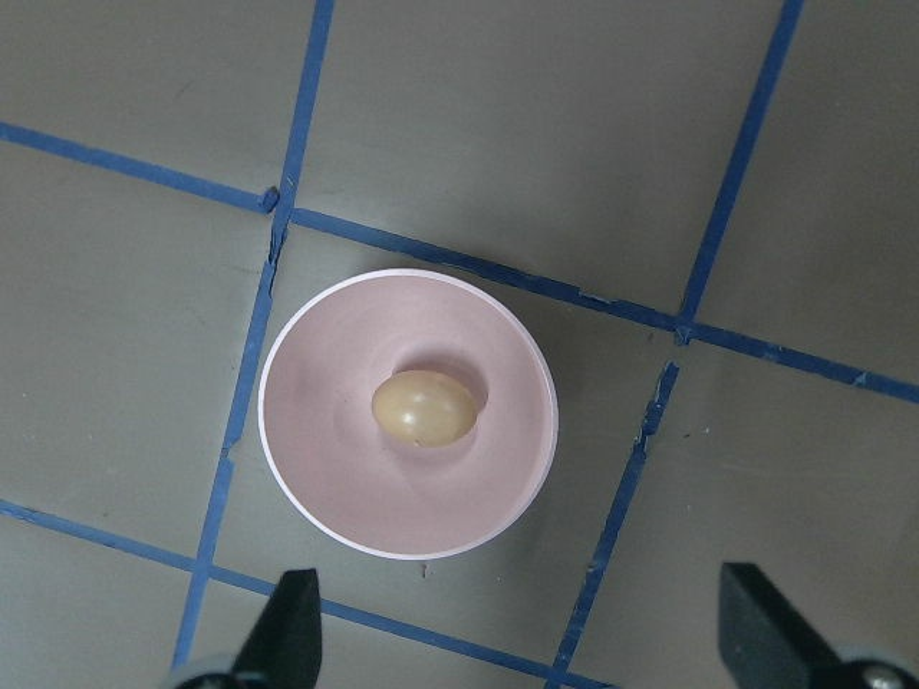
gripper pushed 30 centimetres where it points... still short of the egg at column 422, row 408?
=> no
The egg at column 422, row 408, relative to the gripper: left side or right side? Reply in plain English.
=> In this image, the egg at column 422, row 408 sits on the gripper's left.
